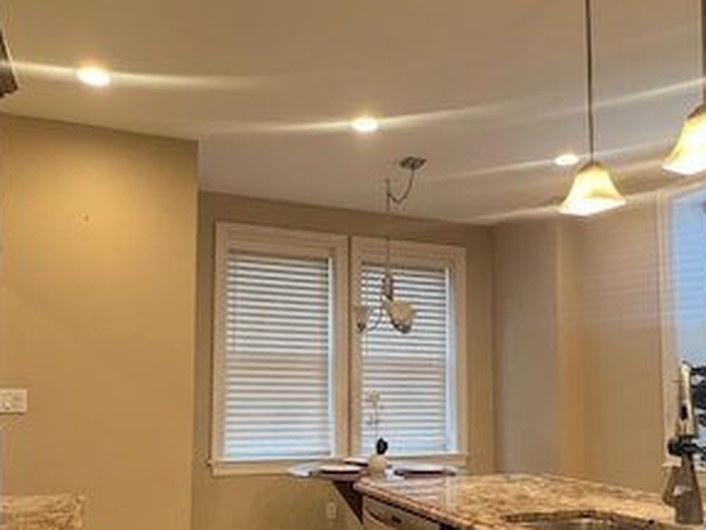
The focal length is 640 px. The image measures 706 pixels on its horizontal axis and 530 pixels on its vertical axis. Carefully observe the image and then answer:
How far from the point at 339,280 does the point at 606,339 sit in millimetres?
2016

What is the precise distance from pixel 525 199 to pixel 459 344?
4.27 ft

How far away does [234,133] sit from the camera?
367 cm

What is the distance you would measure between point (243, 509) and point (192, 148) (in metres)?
2.47

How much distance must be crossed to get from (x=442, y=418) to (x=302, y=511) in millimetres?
1418

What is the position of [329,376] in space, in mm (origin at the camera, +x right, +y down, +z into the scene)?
(-178, 892, 4863)

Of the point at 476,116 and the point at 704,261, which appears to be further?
the point at 704,261

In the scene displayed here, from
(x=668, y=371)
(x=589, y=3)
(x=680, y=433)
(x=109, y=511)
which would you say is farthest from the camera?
(x=668, y=371)

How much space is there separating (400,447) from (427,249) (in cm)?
165

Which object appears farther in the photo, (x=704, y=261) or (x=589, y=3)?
(x=704, y=261)

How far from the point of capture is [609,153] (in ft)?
13.0

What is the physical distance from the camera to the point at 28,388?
3165 millimetres

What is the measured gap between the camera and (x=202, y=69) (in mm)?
2958

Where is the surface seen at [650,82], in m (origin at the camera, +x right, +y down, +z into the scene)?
(1.37, -0.81, 3.09)

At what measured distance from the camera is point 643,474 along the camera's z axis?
415cm

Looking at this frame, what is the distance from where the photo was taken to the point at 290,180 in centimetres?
445

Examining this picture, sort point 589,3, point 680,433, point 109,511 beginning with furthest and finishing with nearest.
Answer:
1. point 109,511
2. point 589,3
3. point 680,433

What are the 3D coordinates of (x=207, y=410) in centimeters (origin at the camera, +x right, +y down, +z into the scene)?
(-103, 106, 441)

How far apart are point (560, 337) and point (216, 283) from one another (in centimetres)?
256

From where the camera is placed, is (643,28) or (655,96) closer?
(643,28)

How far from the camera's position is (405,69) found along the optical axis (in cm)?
300

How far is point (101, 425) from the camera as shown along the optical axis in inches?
129

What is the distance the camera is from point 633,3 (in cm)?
252
